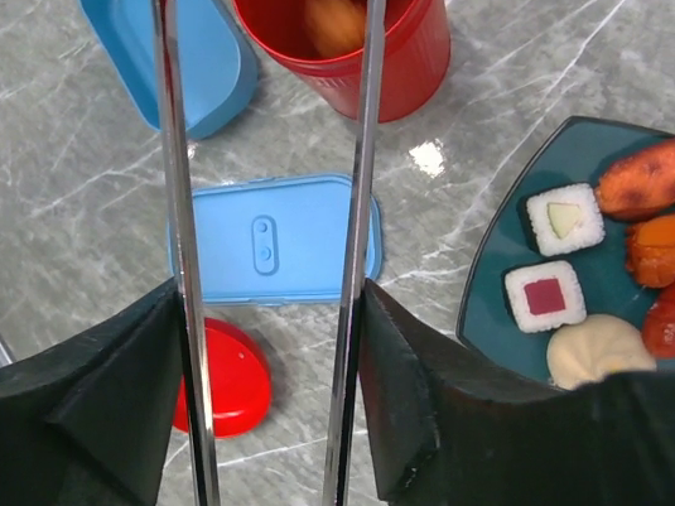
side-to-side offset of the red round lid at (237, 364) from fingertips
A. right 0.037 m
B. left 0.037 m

B

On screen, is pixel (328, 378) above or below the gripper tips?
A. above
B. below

B

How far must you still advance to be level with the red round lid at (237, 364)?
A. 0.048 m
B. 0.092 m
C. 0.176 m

B

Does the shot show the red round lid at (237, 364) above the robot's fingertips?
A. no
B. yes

A

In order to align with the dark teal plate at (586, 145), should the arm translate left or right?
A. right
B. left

A

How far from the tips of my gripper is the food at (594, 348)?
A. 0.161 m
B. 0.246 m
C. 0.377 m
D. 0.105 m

B

